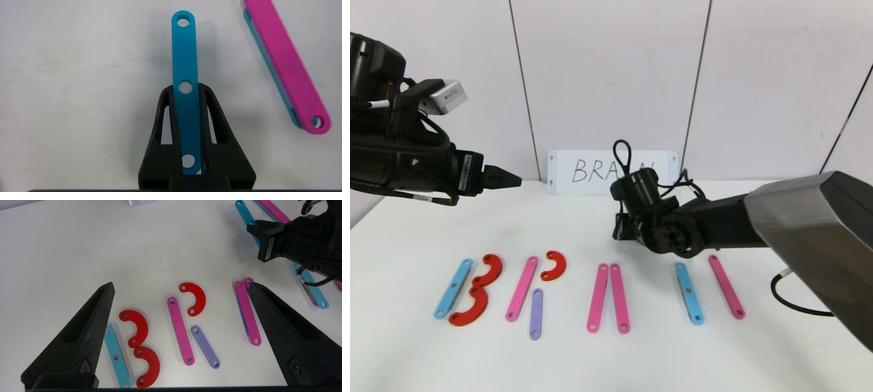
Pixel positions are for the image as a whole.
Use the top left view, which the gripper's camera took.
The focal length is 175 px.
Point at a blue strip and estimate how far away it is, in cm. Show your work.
Pixel: (184, 66)
Edges: (173, 93), (198, 91)
Size in pixels = √((198 - 173)² + (93 - 91)²) = 25 px
Real size ≈ 1.8 cm
Depth = focal length × real size / size in pixels = 175 × 1.8 / 25 = 12.6 cm
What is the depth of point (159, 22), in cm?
15.8
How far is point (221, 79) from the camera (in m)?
0.15
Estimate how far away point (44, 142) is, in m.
0.14
